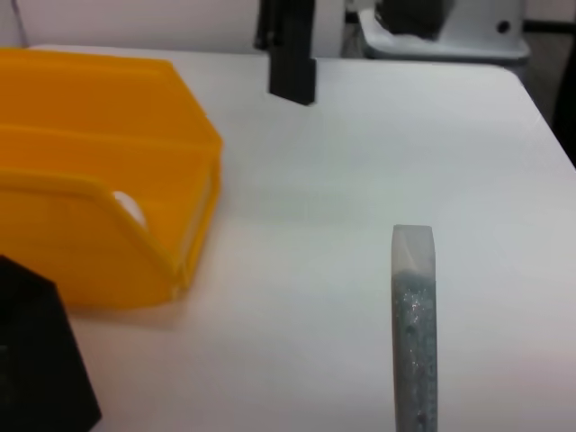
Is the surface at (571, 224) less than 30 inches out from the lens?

yes

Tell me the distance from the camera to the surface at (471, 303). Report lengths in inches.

15.2 inches

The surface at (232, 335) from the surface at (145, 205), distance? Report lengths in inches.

5.7 inches

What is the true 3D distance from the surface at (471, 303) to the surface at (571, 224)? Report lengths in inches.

5.4 inches

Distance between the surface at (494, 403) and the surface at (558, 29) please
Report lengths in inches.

121.4 inches

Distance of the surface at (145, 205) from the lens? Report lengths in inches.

17.4 inches

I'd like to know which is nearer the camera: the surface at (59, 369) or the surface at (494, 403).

the surface at (59, 369)

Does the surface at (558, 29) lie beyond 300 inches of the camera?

no

